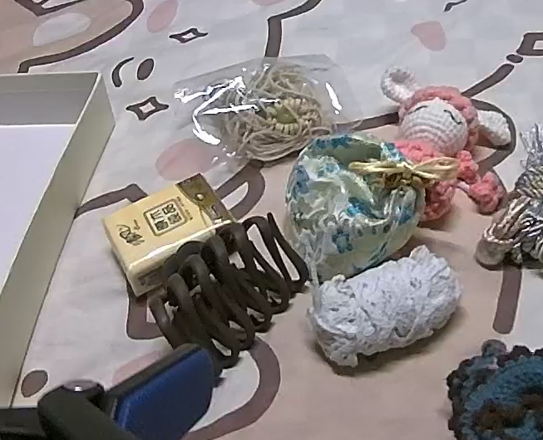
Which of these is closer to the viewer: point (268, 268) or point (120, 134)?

point (268, 268)

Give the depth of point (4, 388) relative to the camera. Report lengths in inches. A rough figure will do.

13

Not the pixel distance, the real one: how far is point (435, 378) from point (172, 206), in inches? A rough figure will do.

7

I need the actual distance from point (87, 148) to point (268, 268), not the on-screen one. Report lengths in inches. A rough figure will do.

7

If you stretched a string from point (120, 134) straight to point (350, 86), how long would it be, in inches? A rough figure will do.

7

